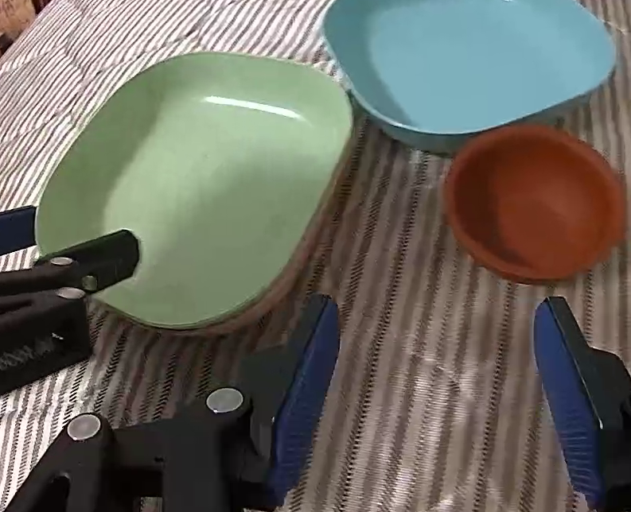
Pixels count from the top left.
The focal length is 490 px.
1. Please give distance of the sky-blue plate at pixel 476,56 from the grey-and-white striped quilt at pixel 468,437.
19.6 cm
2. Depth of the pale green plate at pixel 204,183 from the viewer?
23.7 cm
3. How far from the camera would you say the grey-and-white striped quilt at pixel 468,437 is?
16.0 cm
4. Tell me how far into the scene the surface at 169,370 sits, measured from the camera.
19.8 cm
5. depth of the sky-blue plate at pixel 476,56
24.1 cm
